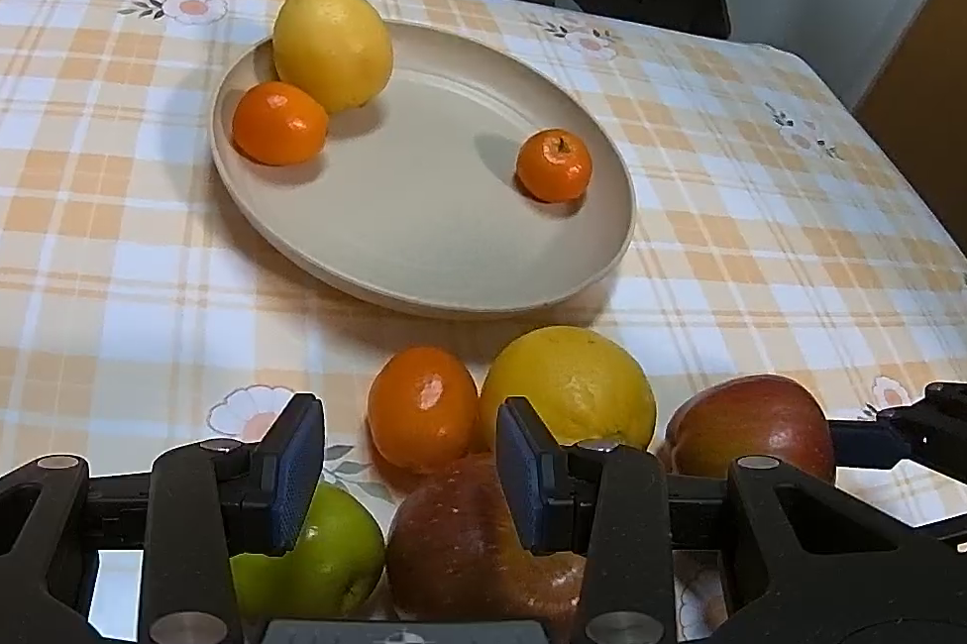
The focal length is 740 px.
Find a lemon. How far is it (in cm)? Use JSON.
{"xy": [330, 39], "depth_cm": 32.1}
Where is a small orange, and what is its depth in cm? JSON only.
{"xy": [280, 128], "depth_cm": 30.3}
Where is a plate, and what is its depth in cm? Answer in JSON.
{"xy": [412, 213], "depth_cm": 32.2}
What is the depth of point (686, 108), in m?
0.464
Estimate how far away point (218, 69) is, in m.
0.367
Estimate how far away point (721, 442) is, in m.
0.216
